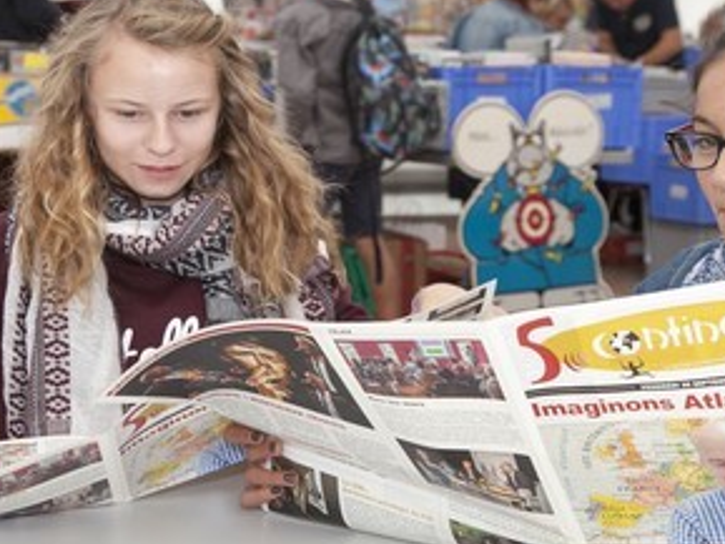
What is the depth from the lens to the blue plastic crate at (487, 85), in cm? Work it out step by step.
Edge pixels: (445, 99), (543, 90)
Actual span across the view ≈ 34.5 cm
Span in the image = sqrt((543 - 445)^2 + (99 - 90)^2) = 98 px
Focal length ≈ 1620 px
Distance = focal length * actual span / span in the image = 1620 * 34.5 / 98 = 570.3 cm
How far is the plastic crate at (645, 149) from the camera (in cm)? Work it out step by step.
Edge pixels: (678, 113), (617, 183)
Actual span across the view ≈ 34.3 cm
Span in the image = sqrt((678 - 617)^2 + (183 - 113)^2) = 93 px
Distance = focal length * actual span / span in the image = 1620 * 34.3 / 93 = 597.5 cm
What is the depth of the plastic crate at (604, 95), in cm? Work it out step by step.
Edge pixels: (544, 93), (642, 93)
Actual span across the view ≈ 34.7 cm
Span in the image = 642 - 544 = 98 px
Distance = focal length * actual span / span in the image = 1620 * 34.7 / 98 = 573.6 cm
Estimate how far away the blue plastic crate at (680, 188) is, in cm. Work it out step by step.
Edge pixels: (665, 150), (665, 222)
Actual span across the view ≈ 26.6 cm
Span in the image = 222 - 150 = 72 px
Distance = focal length * actual span / span in the image = 1620 * 26.6 / 72 = 598.5 cm
